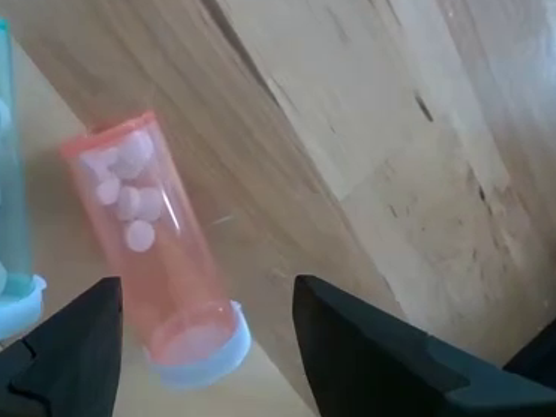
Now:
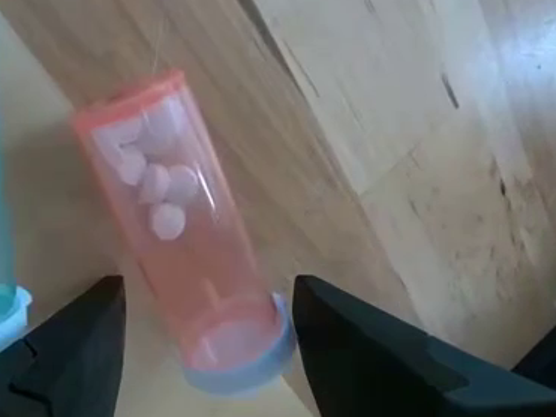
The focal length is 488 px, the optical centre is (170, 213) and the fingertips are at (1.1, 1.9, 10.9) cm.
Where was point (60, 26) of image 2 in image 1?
[72, 61]
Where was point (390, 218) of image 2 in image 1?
[370, 221]
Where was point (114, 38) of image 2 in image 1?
[117, 69]
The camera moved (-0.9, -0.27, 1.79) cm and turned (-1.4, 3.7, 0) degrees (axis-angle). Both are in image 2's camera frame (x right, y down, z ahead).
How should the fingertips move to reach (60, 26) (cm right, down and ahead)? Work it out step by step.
In image 1: (72, 61)
Lens distortion: small
Corrected for the turn = (72, 61) rotated by (1.4, -3.7, 0) degrees = (38, 45)
Shift in x = 38 - 60 = -22 px
Pixels from centre = 38 - 170 = -132 px
Depth = (focal length * move right - pixels from centre * move ahead) / shift = (488 * (-0.9) - (-132) * 1.79) / (-22) = (-439.2 - (-236.28)) / (-22) = -202.92 / (-22) = 9.2 cm
Right of the camera = (x - centre x) * depth / focal length = (60 - 170) * 9.2 / 488 = -2.1 cm
Down from the camera = (y - centre y) * depth / focal length = (26 - 213) * 9.2 / 488 = -3.5 cm
Offset = (right, down, depth) - fingertips = (-2.1, -3.5, 9.2) - (1.1, 1.9, 10.9) = (-3.2, -5.4, -1.7) cm
Between the fingers? no
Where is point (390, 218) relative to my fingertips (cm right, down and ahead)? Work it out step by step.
In image 1: (370, 221)
Lens distortion: small
Corrected for the turn = (370, 221) rotated by (1.4, -3.7, 0) degrees = (334, 209)
Shift in x = 334 - 390 = -56 px
Pixels from centre = 334 - 170 = 164 px
Depth = (focal length * move right - pixels from centre * move ahead) / shift = (488 * (-0.9) - 164 * 1.79) / (-56) = (-439.2 - 293.56) / (-56) = -732.76 / (-56) = 13.1 cm
Right of the camera = (x - centre x) * depth / focal length = (390 - 170) * 13.1 / 488 = 5.9 cm
Down from the camera = (y - centre y) * depth / focal length = (218 - 213) * 13.1 / 488 = 0.1 cm
Offset = (right, down, depth) - fingertips = (5.9, 0.1, 13.1) - (1.1, 1.9, 10.9) = (4.8, -1.8, 2.2) cm
Between the fingers? no
